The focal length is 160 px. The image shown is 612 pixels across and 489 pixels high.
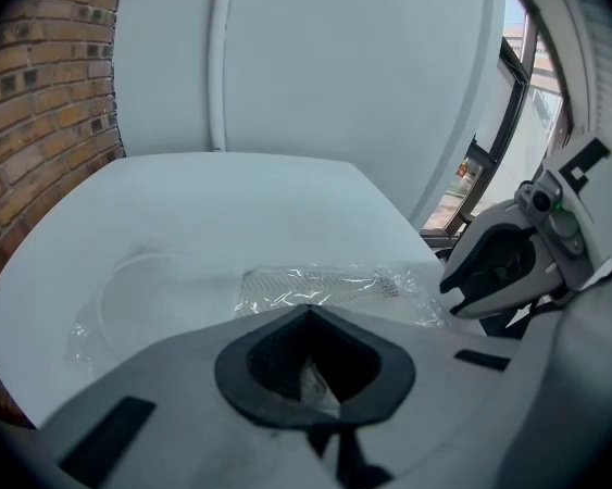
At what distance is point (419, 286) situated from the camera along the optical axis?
0.17 m

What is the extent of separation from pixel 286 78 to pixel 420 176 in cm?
65.0

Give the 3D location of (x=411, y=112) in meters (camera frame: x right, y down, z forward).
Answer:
(0.373, -0.455, 0.407)

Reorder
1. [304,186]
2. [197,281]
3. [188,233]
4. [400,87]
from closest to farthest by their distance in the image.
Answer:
[197,281], [188,233], [304,186], [400,87]

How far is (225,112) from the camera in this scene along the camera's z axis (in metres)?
0.37

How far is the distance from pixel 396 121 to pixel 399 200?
35.8cm

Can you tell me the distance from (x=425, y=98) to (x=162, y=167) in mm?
839

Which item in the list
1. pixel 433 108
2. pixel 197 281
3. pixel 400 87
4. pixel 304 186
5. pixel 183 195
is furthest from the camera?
pixel 433 108

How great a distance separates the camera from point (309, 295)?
15.2 centimetres

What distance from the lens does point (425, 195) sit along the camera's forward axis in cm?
67.0

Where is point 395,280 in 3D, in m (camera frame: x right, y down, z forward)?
(0.101, 0.043, 0.173)

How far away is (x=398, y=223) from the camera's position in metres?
0.27

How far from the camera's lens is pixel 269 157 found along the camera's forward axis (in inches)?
15.85

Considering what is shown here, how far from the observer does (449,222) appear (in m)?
1.45

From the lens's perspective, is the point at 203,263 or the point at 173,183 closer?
the point at 203,263

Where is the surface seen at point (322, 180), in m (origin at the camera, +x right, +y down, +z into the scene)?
(0.035, -0.137, 0.337)

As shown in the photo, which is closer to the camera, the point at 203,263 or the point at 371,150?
the point at 203,263

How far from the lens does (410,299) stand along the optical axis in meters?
0.16

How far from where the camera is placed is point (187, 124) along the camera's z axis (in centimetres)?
36.6

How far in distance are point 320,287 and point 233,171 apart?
11.92 inches

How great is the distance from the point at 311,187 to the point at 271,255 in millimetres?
185

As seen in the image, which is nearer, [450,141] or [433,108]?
[433,108]

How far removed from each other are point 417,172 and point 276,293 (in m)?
0.76
